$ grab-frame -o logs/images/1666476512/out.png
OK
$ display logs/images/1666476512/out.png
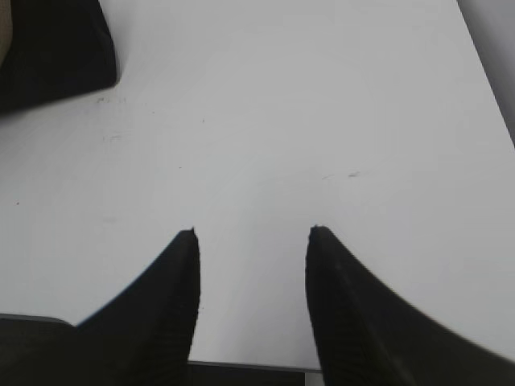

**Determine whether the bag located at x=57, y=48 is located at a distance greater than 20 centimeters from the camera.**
yes

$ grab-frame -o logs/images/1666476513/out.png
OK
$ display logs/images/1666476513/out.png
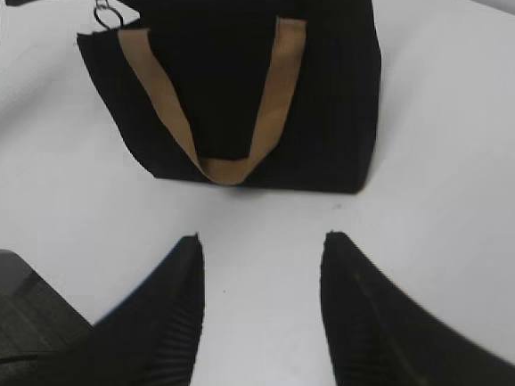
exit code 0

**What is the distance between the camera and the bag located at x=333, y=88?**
34.5 centimeters

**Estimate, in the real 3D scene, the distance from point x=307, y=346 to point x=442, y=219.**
17.6 centimeters

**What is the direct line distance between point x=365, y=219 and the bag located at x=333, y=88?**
15.2 centimeters

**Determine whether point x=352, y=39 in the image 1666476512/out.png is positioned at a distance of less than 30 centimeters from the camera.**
no

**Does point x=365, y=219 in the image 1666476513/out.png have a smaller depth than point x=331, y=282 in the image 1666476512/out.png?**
no

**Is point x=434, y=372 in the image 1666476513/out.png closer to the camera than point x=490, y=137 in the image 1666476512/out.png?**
yes

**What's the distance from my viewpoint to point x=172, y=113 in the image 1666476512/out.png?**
42.4 centimeters

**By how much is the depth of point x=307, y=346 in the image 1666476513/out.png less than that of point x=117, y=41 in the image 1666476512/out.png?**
8.5 centimeters

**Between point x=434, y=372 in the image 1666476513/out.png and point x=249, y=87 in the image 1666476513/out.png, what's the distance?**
30.2 centimeters

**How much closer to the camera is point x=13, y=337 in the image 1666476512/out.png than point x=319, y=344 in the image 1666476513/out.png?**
10.9 centimeters

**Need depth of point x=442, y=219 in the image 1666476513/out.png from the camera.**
42.0 centimeters

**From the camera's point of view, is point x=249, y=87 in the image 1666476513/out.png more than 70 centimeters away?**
no

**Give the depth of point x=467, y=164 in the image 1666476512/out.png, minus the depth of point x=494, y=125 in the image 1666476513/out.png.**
-6.2 centimeters

